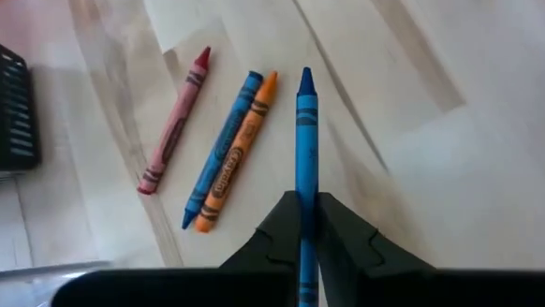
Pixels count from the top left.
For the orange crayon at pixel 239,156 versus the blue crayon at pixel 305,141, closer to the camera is the blue crayon.
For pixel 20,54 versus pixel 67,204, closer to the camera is pixel 67,204.
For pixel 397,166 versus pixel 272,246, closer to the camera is pixel 272,246.
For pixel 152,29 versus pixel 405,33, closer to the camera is pixel 405,33.
